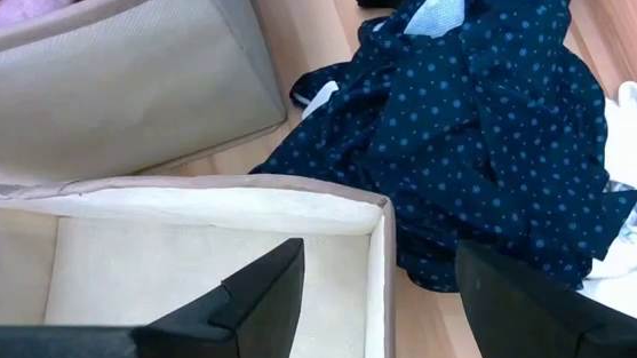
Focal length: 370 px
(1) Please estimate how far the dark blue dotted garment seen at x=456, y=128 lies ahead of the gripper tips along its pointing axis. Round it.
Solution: For the fingertips to be even with the dark blue dotted garment seen at x=456, y=128, the arm must advance 0.16 metres.
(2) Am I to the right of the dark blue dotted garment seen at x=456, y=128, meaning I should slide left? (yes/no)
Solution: No
